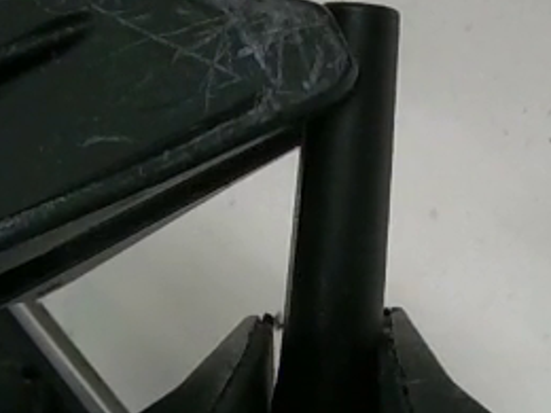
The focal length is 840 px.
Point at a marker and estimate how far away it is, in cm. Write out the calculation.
Location: (335, 257)
Opposite edges: (287, 322), (381, 327)
Span in pixels = √((381 − 287)² + (327 − 322)²) = 94 px
Physical span ≈ 1.4 cm
Depth = focal length × physical span / span in pixels = 840 × 1.4 / 94 = 12.5 cm
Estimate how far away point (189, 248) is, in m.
0.416
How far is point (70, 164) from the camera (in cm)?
10.8
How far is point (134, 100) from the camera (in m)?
0.109
